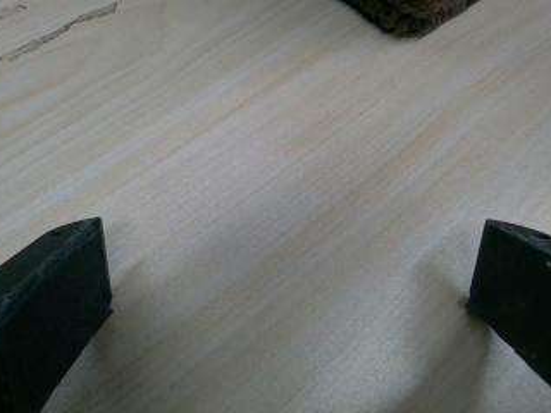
Prompt: Measure how far the spot at pixel (333, 47) and the spot at pixel (403, 226) are from each other. Use millimeters.
Response: 76mm.

Prompt: What distance separates the spot at pixel (403, 226) from the camera (millimeters)?
Response: 111mm.

Prompt: What distance separates the spot at pixel (307, 190) from the camera (millimeters)?
Response: 115mm.

Prompt: Please report the distance between the lens and the spot at pixel (271, 334). Use millimeters.
Response: 96mm.

Prompt: I'm trying to figure out if the spot at pixel (333, 47) or the spot at pixel (352, 176) is closer to the camera. Which?
Response: The spot at pixel (352, 176).

Prompt: is the spot at pixel (260, 126) closer than 70mm to the camera
Return a boolean.
Response: False

